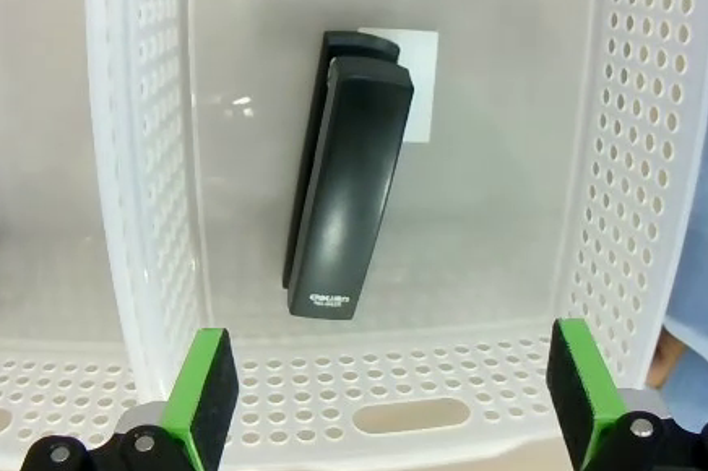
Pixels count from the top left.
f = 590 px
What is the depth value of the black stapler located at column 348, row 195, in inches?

8.5

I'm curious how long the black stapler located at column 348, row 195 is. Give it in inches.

4.7

